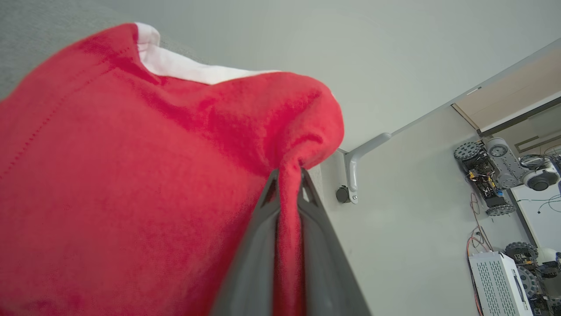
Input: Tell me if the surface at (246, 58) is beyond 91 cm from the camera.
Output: Nope
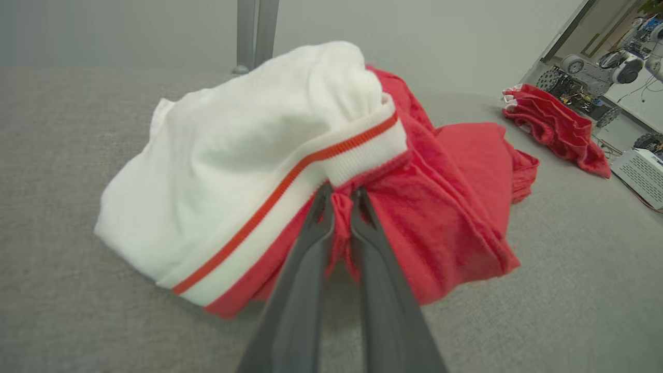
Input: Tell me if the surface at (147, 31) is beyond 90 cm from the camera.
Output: Nope
